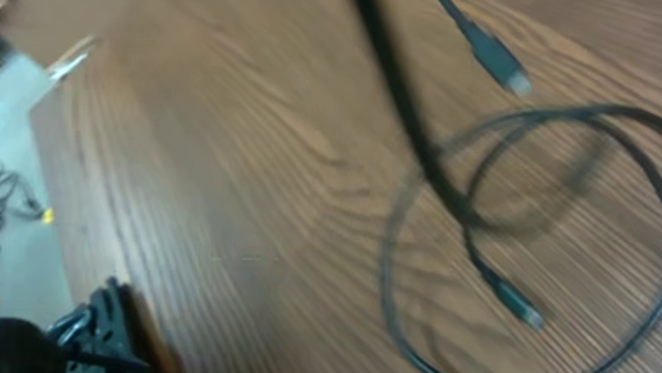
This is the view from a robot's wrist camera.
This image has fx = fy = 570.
Query: How far into the scene is the spot at 164,239, counting from the camera?
Result: Roughly 47.6 centimeters
Query: Find the distance between the spot at 35,267 and the camera.
Result: Roughly 214.6 centimeters
Query: Camera distance of the spot at 269,297?
Result: Roughly 39.1 centimeters
Query: What's the camera depth reading for the spot at 626,133?
Result: Roughly 32.9 centimeters
Query: Estimate the distance that separates the spot at 35,267 and the spot at 269,297.
Result: Roughly 209.4 centimeters
Query: I'm wondering how far the spot at 195,20 is from the spot at 126,267.
Result: Roughly 30.5 centimeters
Query: Give the 3D distance separating the spot at 164,239 and the spot at 107,25.
Result: Roughly 40.1 centimeters
